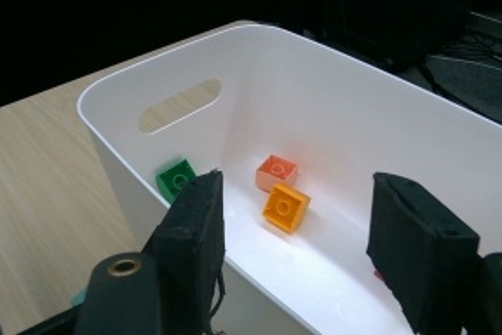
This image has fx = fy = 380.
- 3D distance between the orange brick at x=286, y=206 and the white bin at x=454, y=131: 150 mm.
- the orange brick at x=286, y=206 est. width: 35 mm.
